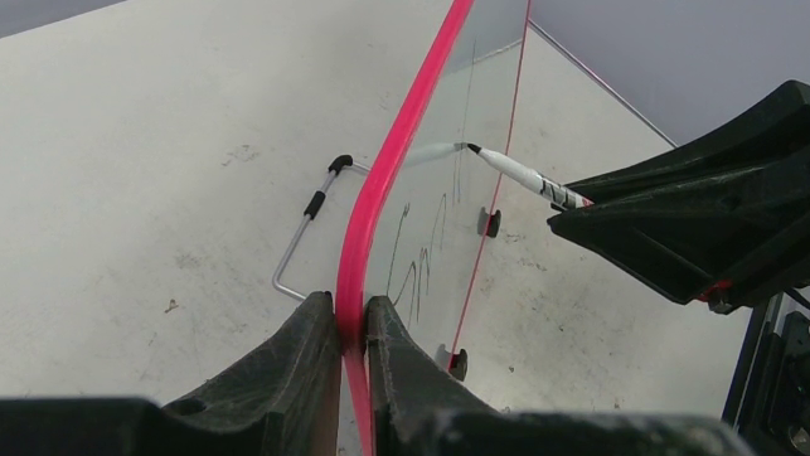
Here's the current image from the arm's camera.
How far are the pincers' tips from the marker near x=567, y=199?
Roughly 17.3 cm
